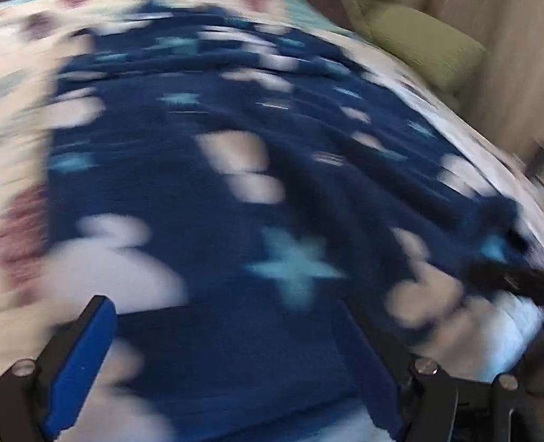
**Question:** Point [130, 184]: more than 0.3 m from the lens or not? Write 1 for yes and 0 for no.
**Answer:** 0

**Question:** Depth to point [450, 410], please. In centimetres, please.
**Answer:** Roughly 5.7 cm

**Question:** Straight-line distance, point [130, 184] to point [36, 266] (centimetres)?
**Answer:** Roughly 7.6 cm

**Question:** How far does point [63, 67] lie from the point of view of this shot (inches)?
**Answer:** Roughly 11.2 in

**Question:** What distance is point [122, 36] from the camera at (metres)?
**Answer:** Roughly 0.332 m

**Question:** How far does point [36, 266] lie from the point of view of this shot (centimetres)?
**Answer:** Roughly 15.2 cm

